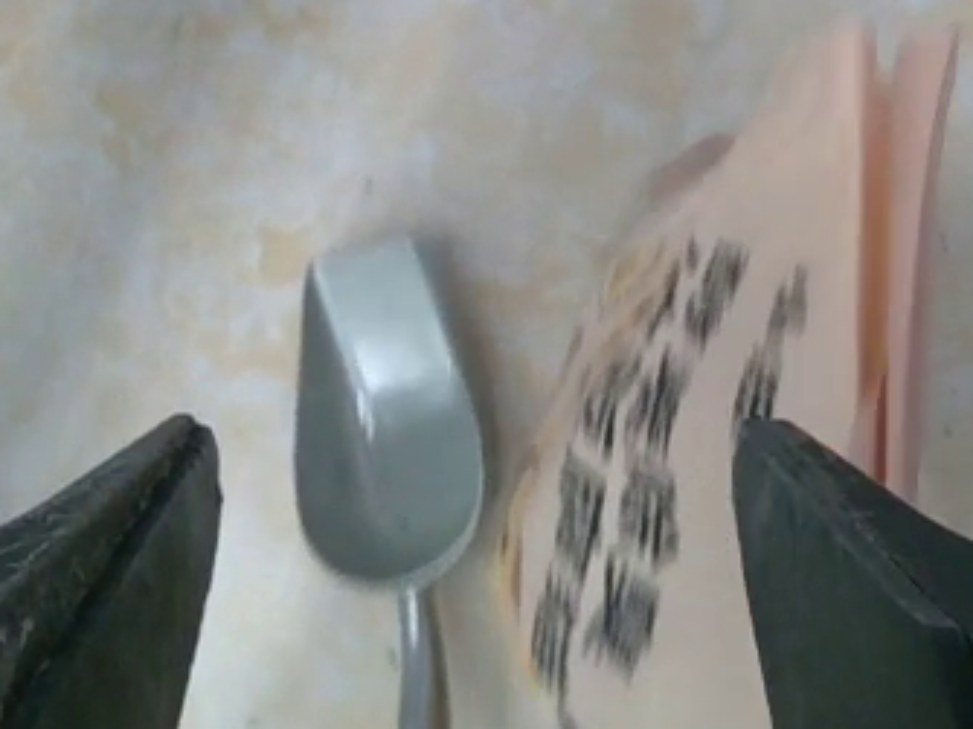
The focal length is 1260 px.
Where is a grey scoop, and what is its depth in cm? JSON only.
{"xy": [384, 402], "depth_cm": 52.7}
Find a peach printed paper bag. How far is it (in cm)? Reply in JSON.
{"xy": [759, 315], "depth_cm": 25.6}
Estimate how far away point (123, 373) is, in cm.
58.1
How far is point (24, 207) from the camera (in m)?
0.623
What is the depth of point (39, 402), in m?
0.595
